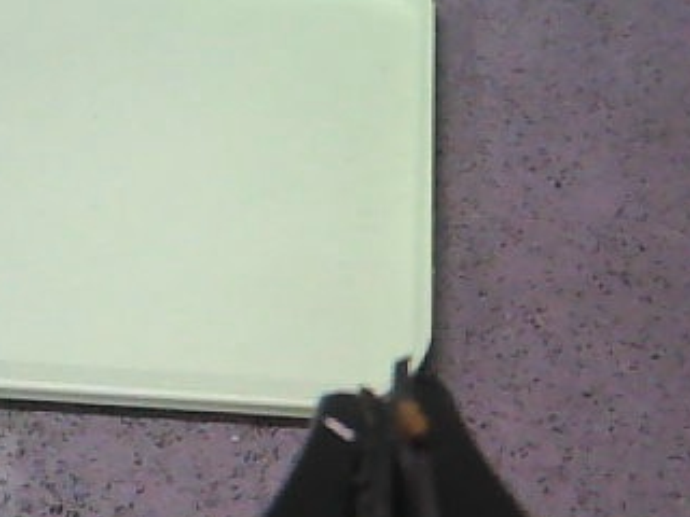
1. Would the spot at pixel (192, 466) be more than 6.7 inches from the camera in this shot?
yes
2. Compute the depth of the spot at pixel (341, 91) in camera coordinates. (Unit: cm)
around 44.8 centimeters
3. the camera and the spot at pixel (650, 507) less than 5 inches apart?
no
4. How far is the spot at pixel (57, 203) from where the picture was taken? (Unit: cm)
around 39.4 centimeters
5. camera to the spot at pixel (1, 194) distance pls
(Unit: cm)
around 39.5 centimeters
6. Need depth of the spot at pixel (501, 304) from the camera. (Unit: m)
around 0.370 meters
